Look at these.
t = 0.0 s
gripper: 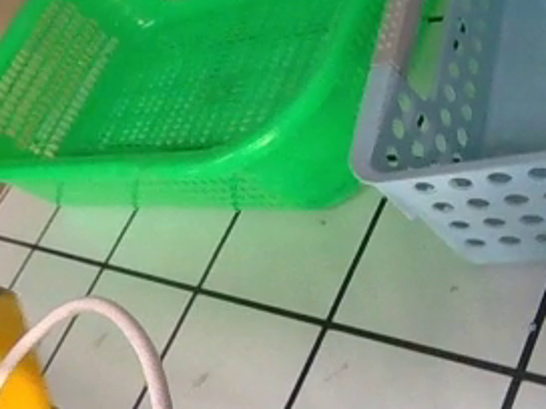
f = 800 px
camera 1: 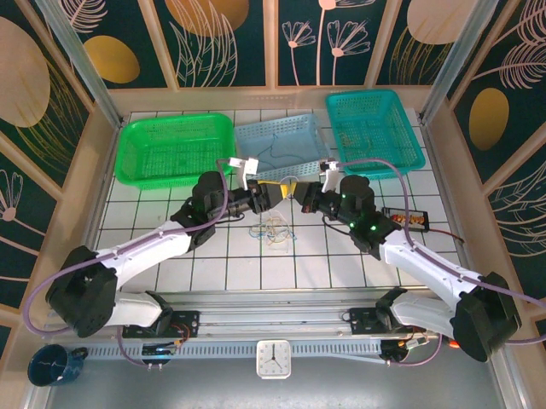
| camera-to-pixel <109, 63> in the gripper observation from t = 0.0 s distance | 68.1 centimeters. |
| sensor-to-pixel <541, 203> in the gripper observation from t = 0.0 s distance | 31.1 centimeters. |
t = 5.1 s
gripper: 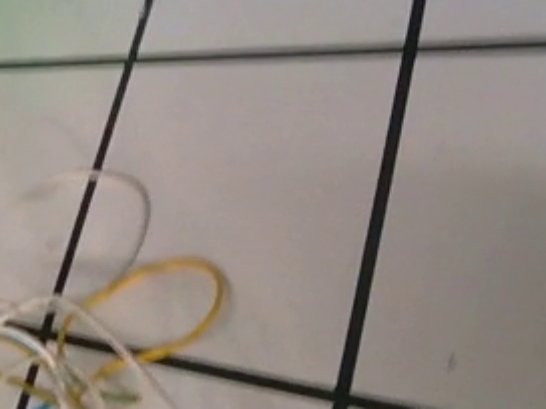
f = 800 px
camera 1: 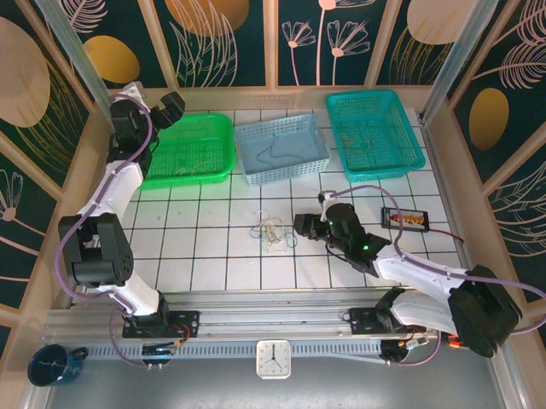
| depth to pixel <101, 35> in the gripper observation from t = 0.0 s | 68.0 centimeters. |
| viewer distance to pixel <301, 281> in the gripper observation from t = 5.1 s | 21.9 centimeters. |
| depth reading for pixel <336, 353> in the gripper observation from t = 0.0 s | 39.0 centimeters. |
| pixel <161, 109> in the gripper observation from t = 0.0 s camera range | 60.7 centimeters. |
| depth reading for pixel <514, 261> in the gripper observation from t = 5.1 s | 19.9 centimeters. |
